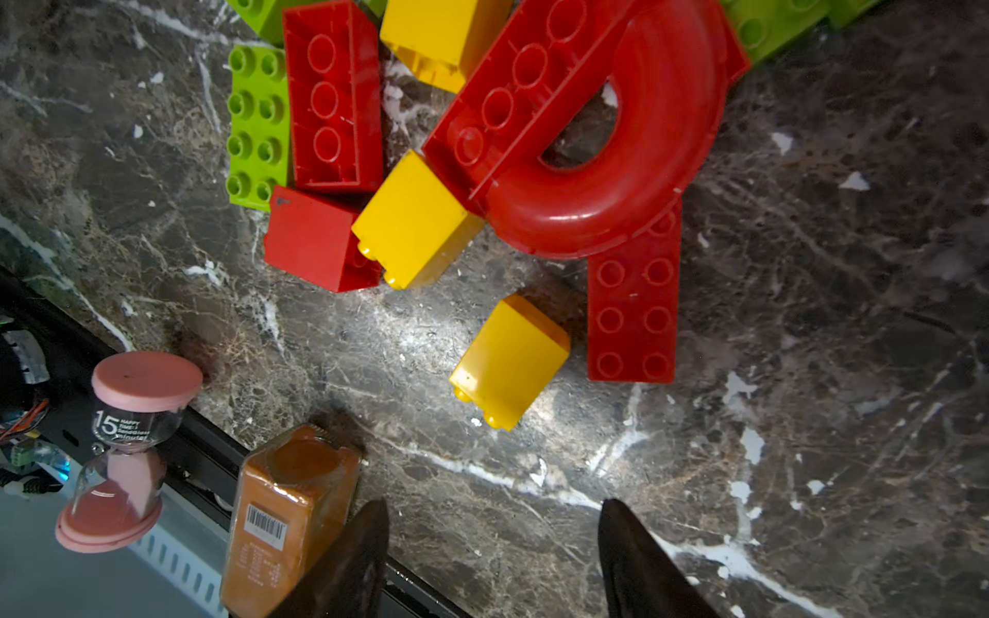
To pass between the yellow lego seen at [516, 355] and the narrow lime green brick seen at [259, 151] without going around either, which side of the narrow lime green brick seen at [259, 151] should the fingers skim past, left or right? Right
If the box drawn around the narrow lime green brick seen at [259, 151] is expanded until it covers the yellow brick seen at [413, 228] too, which vertical edge of the box stays where it was, the right or left one? Left
When handing tools across in bottom-to-top image order, which of the yellow brick seen at [413, 228] or the yellow lego seen at [516, 355] passes over last? The yellow brick
